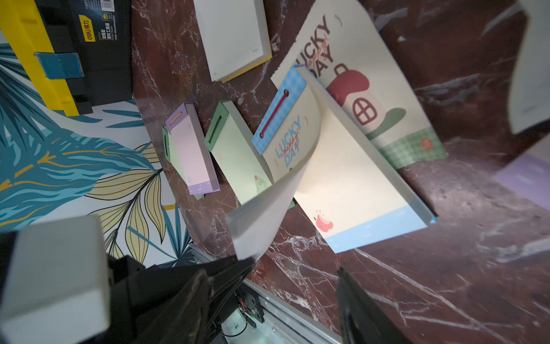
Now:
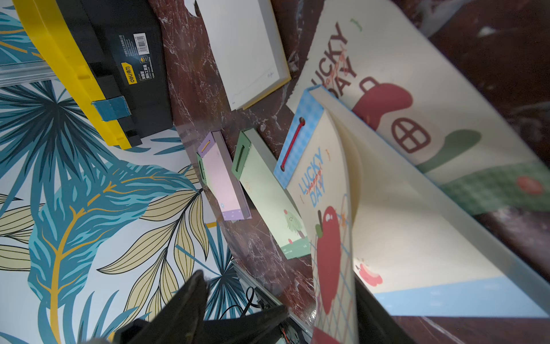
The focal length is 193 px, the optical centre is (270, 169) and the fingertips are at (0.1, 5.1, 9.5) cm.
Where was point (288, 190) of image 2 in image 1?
[263, 156]
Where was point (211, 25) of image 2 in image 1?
out of view
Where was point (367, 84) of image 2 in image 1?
[339, 69]
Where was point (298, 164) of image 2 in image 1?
[277, 131]
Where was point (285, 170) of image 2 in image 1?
[263, 137]
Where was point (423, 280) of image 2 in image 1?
[359, 219]
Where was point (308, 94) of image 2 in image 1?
[295, 70]
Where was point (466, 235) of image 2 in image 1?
[389, 179]
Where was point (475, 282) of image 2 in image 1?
[391, 213]
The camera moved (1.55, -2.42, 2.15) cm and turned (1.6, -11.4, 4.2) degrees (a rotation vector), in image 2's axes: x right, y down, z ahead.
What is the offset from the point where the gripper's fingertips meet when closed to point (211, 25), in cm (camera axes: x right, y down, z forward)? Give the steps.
Same point in image 1: out of view, so can't triangulate
Estimated depth ≈ 19.3 cm
Right of the camera ≈ -5.9 cm
Down from the camera ≈ -13.4 cm
From the fingertips = (right, down, depth) - fingertips = (-5.9, -13.4, 19.3) - (0.1, 5.1, 9.5) = (-6.0, -18.5, 9.8) cm
Between the fingers? no
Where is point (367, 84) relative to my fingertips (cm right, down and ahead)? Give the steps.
Same point in image 1: (339, 69)
Lens distortion: small, but non-square pixels can throw off triangulation
Estimated depth ≈ 10.9 cm
Right of the camera ≈ 5.5 cm
Down from the camera ≈ -4.4 cm
From the fingertips = (right, down, depth) - fingertips = (5.5, -4.4, 10.9) - (0.1, 5.1, 9.5) = (5.4, -9.5, 1.4) cm
Between the fingers? no
